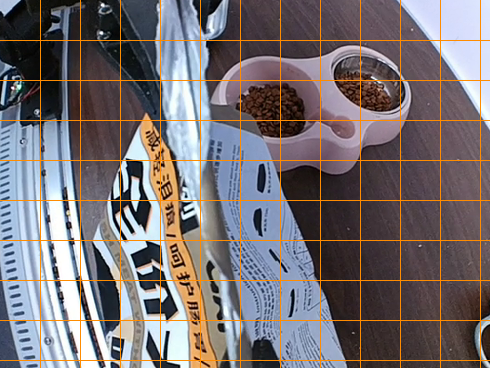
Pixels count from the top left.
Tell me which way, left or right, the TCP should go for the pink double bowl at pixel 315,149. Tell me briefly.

My answer: right.

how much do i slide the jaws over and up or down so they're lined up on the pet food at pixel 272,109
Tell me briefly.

Just 1.2 in to the right and 0.6 in up.

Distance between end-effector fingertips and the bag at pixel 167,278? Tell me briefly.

About 2.1 in straight-line.

